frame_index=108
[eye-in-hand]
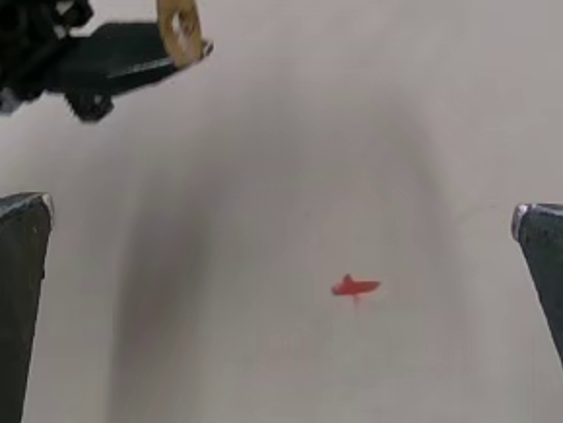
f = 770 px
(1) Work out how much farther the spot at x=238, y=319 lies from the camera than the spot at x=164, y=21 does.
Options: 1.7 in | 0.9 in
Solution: 1.7 in
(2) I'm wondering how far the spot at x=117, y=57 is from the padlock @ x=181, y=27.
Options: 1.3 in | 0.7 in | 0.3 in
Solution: 1.3 in
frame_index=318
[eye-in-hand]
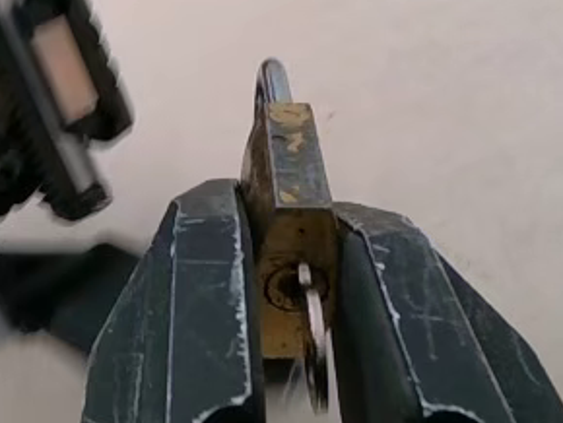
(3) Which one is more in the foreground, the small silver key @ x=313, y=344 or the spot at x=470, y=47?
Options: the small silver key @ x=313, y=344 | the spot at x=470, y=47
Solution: the small silver key @ x=313, y=344
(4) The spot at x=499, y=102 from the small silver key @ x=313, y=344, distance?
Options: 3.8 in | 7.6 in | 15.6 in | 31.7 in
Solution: 7.6 in
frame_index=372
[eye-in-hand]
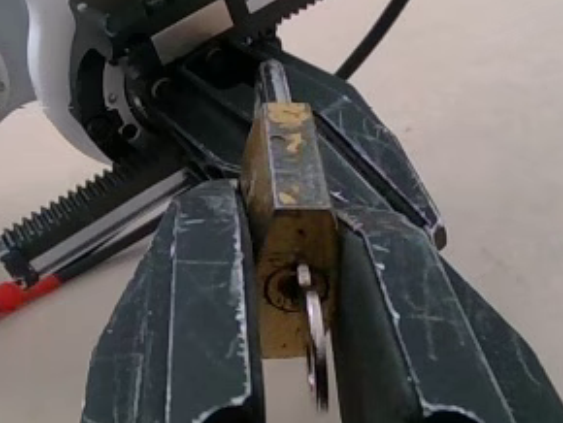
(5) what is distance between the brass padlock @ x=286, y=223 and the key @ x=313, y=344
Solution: 0.5 in.
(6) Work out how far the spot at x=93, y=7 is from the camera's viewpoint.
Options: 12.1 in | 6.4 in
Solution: 6.4 in
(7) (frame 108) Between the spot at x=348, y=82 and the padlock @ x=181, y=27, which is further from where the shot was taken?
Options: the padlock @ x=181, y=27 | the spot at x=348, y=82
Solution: the spot at x=348, y=82
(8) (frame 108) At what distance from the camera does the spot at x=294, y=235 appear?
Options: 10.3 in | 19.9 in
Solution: 10.3 in
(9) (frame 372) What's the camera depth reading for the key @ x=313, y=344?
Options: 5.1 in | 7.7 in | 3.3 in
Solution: 3.3 in
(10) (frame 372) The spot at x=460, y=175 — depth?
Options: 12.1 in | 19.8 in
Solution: 12.1 in
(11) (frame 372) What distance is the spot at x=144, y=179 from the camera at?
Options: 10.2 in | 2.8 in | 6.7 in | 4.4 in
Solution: 6.7 in
